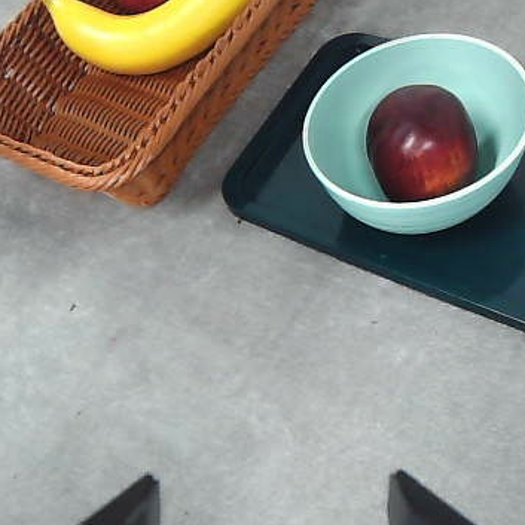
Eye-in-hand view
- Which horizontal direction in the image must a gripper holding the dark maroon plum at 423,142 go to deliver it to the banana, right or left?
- left
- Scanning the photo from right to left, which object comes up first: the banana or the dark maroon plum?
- the dark maroon plum
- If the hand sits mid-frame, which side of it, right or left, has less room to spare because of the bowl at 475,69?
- right
